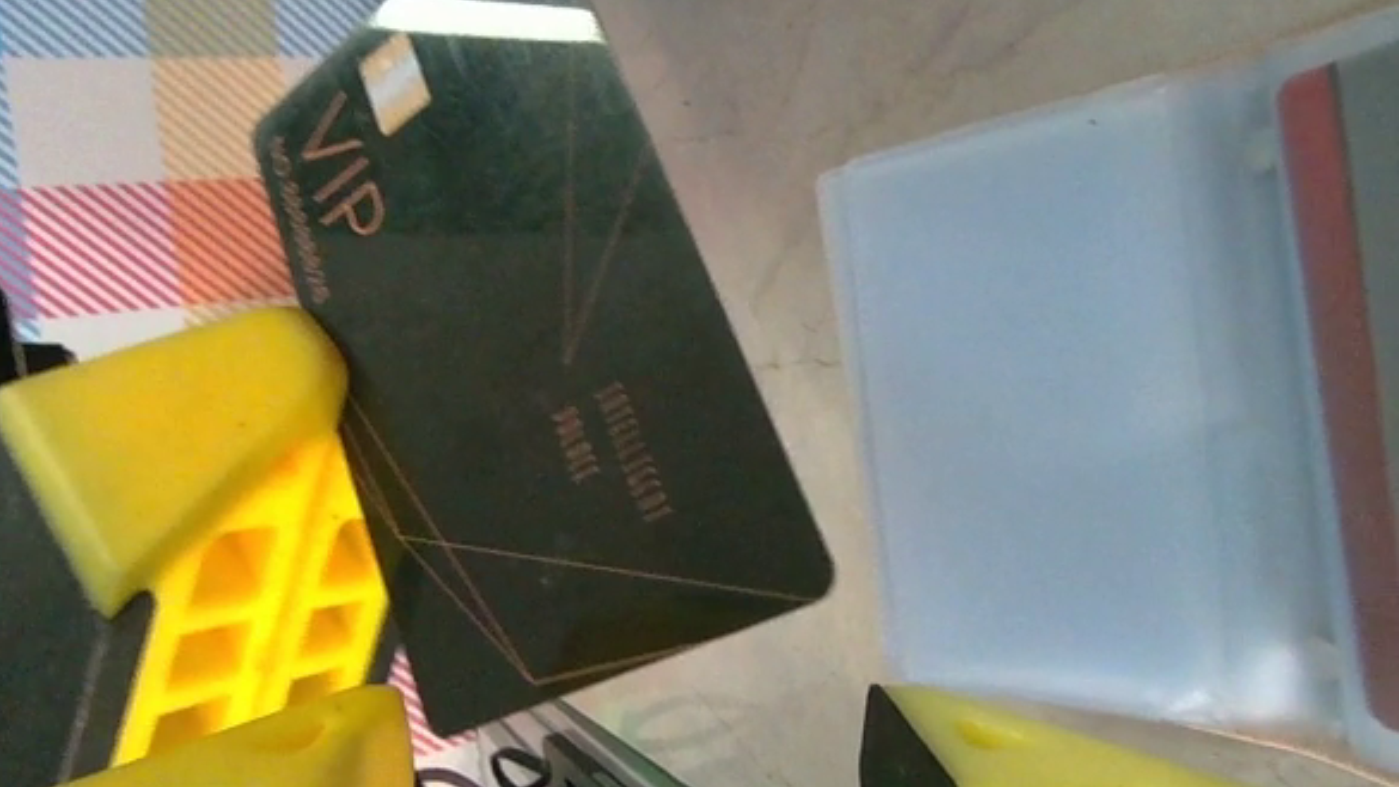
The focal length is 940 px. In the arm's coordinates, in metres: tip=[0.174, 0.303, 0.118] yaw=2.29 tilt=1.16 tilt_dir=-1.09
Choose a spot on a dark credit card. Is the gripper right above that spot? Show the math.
Dark credit card: at (582, 505)
Where the gripper would land: (1272, 555)
Offset right in the image: about -0.011 m
Offset up in the image: about 0.021 m
Image right, in the arm's axes = (cos(yaw), sin(yaw)) = (cos(2.29), sin(2.29)) = (-0.659, 0.752)
Image up, in the arm's axes = (-sin(yaw), cos(yaw)) = (-0.752, -0.659)
Move = offset right * image right + offset up * image up = -0.011 * (-0.659, 0.752) + 0.021 * (-0.752, -0.659) = (-0.009, -0.022) m
Target = tip + move = (0.174, 0.303) + (-0.009, -0.022) = (0.165, 0.281) m
Length of the move = sqrt((-0.009)^2 + (-0.022)^2) = 0.024 m
Lined up (within 0.02 m)? 0.024 >= 0.02, so no
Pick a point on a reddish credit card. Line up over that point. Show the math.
Reddish credit card: at (1338, 111)
Where the gripper would land: (1272, 555)
Offset right in the image: about 0.000 m
Offset up in the image: about 0.060 m
Image right, in the arm's axes = (cos(yaw), sin(yaw)) = (cos(2.29), sin(2.29)) = (-0.659, 0.752)
Image up, in the arm's axes = (-sin(yaw), cos(yaw)) = (-0.752, -0.659)
Move = offset right * image right + offset up * image up = 0.000 * (-0.659, 0.752) + 0.060 * (-0.752, -0.659) = (-0.045, -0.040) m
Target = tip + move = (0.174, 0.303) + (-0.045, -0.040) = (0.129, 0.263) m
Length of the move = sqrt((-0.045)^2 + (-0.040)^2) = 0.060 m
Lined up already (within 0.02 m)? 0.060 >= 0.02, so no
